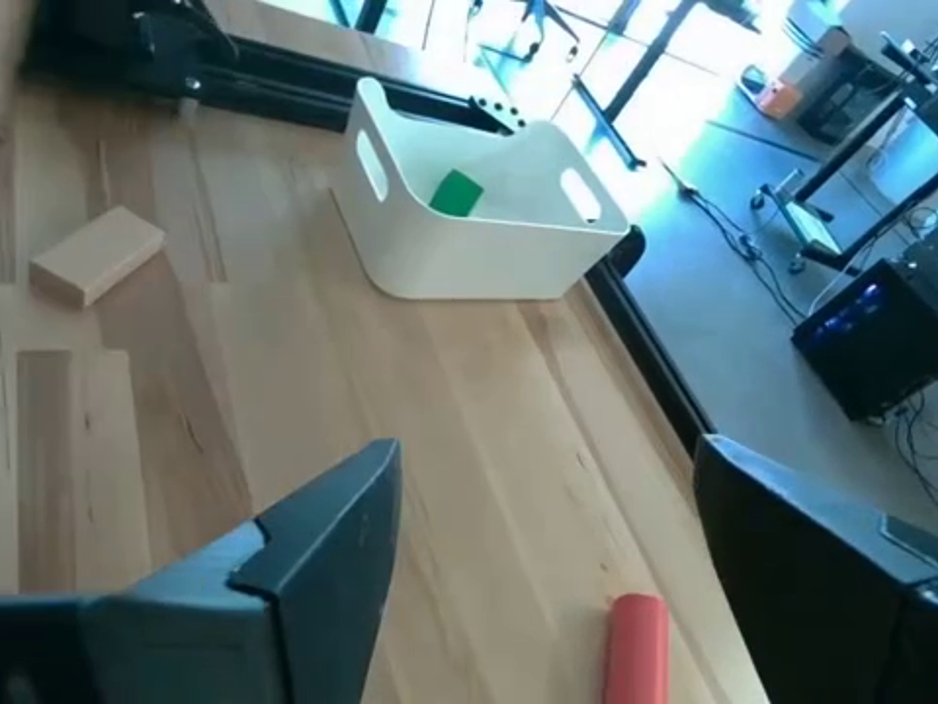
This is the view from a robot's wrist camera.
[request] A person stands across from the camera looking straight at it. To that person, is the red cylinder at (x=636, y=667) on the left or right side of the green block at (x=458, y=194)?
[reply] Left.
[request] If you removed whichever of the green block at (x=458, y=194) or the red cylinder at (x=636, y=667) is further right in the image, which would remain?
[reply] The green block.
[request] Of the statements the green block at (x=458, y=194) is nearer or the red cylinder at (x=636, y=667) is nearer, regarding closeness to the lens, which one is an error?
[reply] The green block is nearer.
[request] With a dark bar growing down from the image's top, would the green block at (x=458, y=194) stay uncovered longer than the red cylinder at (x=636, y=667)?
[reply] No.
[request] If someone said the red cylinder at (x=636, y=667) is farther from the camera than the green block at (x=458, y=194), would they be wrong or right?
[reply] Wrong.
